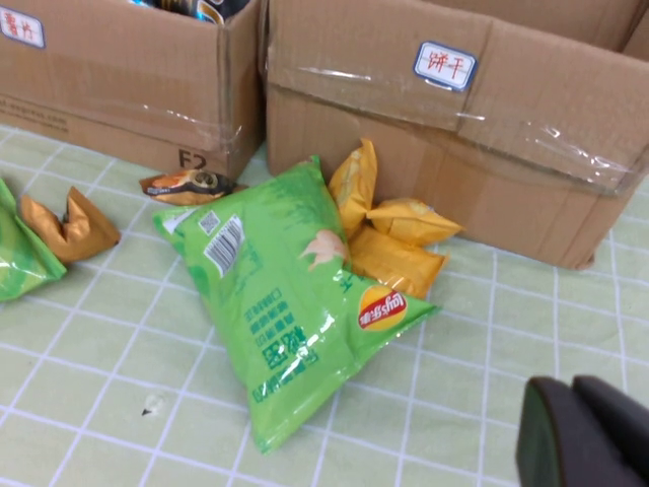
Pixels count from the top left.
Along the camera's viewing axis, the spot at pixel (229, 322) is forty centimetres out.
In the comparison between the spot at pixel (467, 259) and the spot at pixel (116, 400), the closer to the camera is the spot at pixel (116, 400).
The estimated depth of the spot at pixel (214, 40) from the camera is forty-two centimetres.
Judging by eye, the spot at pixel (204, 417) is thirty-nine centimetres from the camera.
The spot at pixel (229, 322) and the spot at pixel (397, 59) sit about twenty-one centimetres from each other.
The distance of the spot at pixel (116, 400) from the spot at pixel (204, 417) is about six centimetres.
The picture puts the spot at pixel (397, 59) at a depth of forty-one centimetres.
